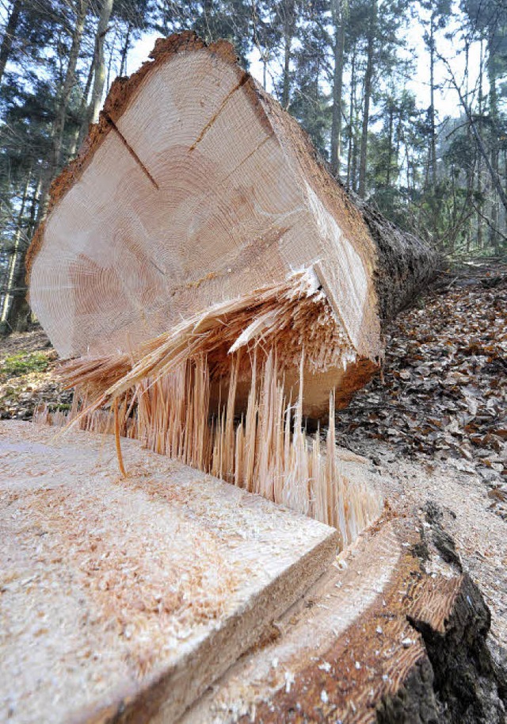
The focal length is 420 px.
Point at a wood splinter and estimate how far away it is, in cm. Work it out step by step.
Pixel: (117, 440)
Opposite edges: (115, 397), (122, 476)
Span in pixels = sqrt((122 - 115)**2 + (476 - 397)**2) = 79 px
Physical span ~ 14.7 cm
Depth = focal length * physical span / span in pixels = 420 * 14.7 / 79 = 78.2 cm
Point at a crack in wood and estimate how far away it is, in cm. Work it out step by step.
Pixel: (219, 112)
Opposite edges: (188, 152), (246, 74)
Span in pixels = sqrt((246 - 188)**2 + (152 - 74)**2) = 97 px
Physical span ~ 20.3 cm
Depth = focal length * physical span / span in pixels = 420 * 20.3 / 97 = 87.9 cm
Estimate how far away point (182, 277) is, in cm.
110.7
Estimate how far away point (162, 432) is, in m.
0.984
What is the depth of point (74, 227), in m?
1.306
